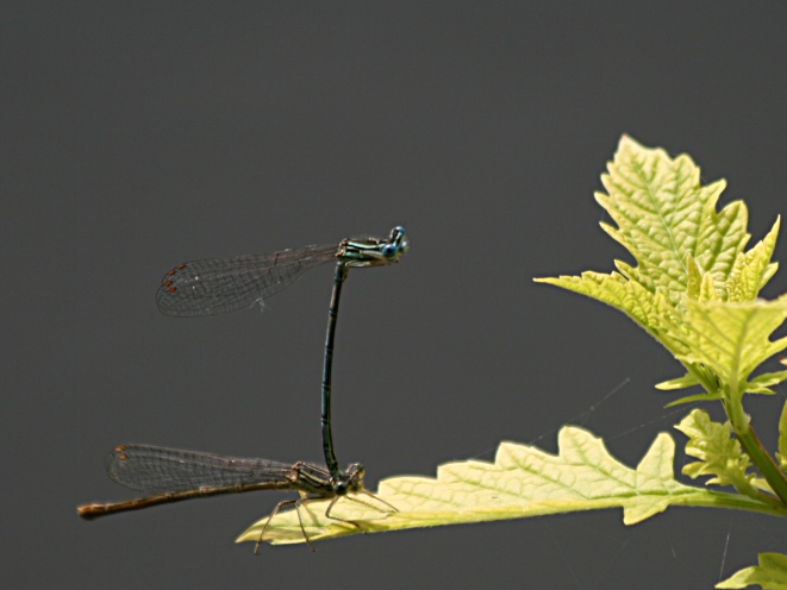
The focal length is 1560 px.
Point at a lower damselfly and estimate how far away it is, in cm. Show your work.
Location: (224, 479)
Edges: (107, 472), (393, 508)
Apparent size = sqrt((393 - 107)^2 + (508 - 472)^2) = 288 px
Real size ≈ 3.8 cm
Distance from the camera = focal length * real size / apparent size = 1560 * 3.8 / 288 = 20.6 cm
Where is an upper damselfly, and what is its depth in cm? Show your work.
Location: (269, 281)
Edges: (160, 288), (395, 262)
Apparent size = sqrt((395 - 160)^2 + (288 - 262)^2) = 236 px
Real size ≈ 3.5 cm
Distance from the camera = focal length * real size / apparent size = 1560 * 3.5 / 236 = 23.1 cm
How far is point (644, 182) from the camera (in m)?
0.156
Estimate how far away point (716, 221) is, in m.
0.152
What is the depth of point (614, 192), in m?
0.155
